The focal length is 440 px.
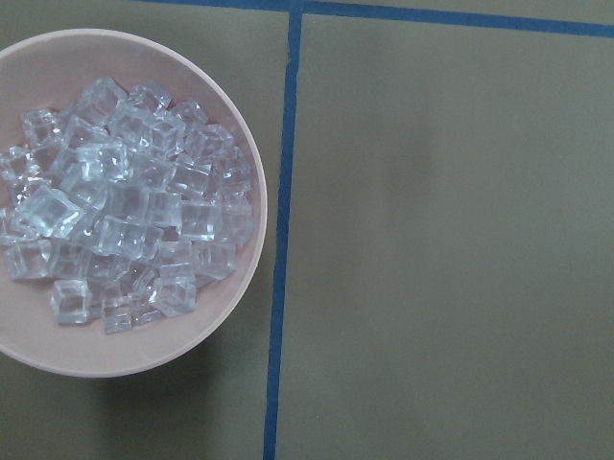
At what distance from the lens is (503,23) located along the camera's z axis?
1.163 feet

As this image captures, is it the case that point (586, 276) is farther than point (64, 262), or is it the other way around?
point (586, 276)

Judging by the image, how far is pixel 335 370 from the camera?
36.5cm

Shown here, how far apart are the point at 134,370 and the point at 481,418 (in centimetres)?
28.1

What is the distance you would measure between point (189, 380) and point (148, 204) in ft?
0.506

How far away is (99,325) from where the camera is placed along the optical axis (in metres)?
0.307

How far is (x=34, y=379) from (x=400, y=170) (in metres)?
0.339

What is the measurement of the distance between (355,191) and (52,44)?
22.6 cm

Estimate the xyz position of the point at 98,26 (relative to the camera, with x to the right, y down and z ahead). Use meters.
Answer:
(-0.163, -0.158, 0.345)

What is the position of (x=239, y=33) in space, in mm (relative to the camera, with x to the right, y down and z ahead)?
(-54, -154, 348)

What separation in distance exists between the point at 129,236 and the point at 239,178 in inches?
3.28

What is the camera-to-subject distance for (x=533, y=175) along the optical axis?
362 millimetres

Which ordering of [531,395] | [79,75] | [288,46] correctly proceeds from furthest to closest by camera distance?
1. [531,395]
2. [288,46]
3. [79,75]

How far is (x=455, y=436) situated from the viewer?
372mm

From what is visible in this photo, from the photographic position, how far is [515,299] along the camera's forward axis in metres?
0.367

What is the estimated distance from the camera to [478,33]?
354 millimetres

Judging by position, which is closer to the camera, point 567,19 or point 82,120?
point 82,120

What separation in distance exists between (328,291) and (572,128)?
0.239 metres

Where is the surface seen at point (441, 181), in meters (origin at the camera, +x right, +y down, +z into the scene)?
(0.108, -0.038, 0.360)

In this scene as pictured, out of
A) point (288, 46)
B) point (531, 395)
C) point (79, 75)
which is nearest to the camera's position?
point (79, 75)

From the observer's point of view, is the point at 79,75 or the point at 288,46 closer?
the point at 79,75

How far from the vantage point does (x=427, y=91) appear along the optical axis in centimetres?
35.5

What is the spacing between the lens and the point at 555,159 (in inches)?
14.25
